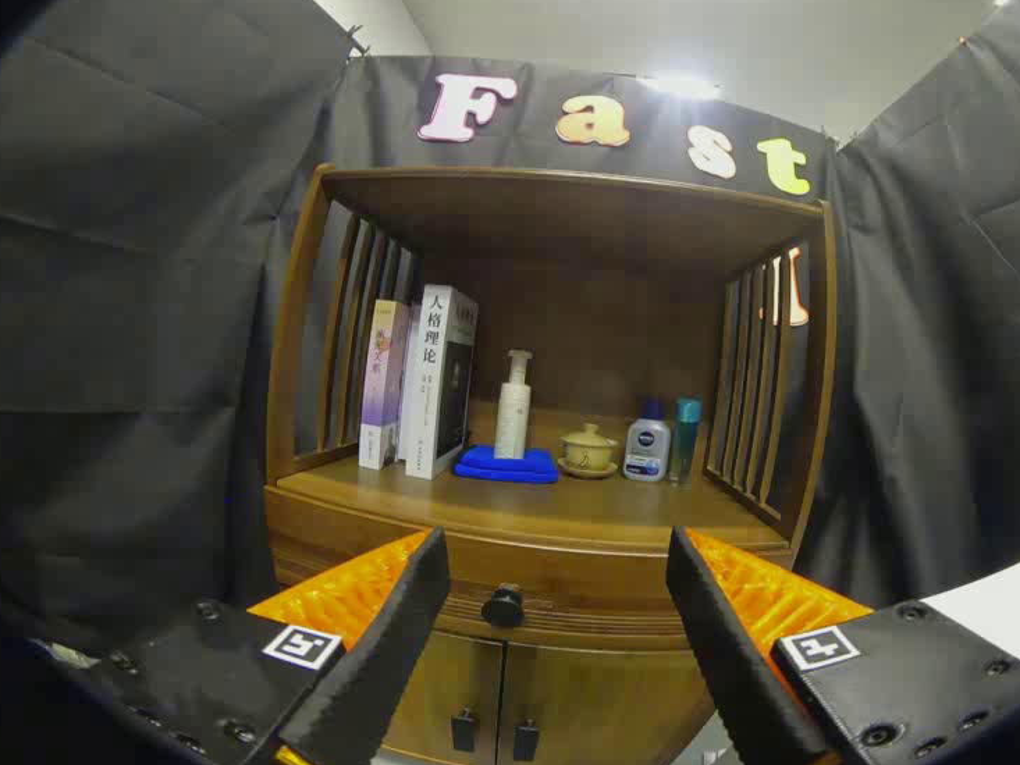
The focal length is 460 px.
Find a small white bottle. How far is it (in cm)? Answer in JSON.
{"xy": [647, 436], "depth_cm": 63.0}
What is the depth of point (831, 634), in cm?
6.2
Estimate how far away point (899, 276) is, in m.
1.061
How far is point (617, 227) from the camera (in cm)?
53.5
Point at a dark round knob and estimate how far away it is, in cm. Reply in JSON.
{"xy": [505, 602], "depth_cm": 31.7}
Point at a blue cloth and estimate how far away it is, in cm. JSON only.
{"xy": [480, 466], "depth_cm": 55.8}
